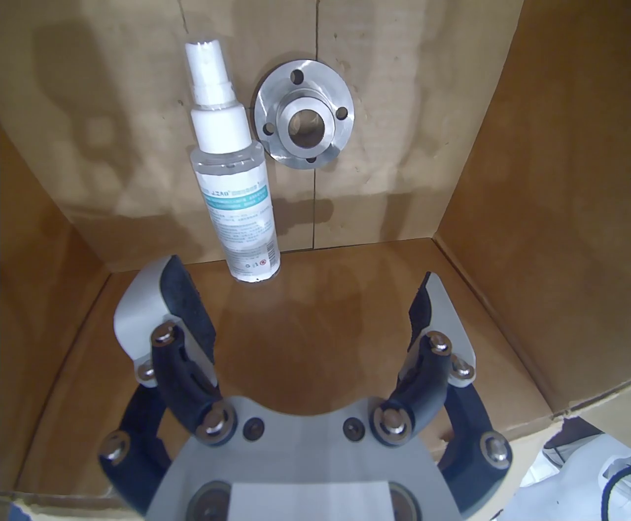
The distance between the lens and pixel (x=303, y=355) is 0.14 m.
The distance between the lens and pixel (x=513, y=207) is 0.14 m.
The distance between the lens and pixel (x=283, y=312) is 0.16 m.
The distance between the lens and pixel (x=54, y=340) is 0.14 m.
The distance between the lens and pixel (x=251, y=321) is 0.16 m.
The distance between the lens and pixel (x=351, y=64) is 0.12 m.
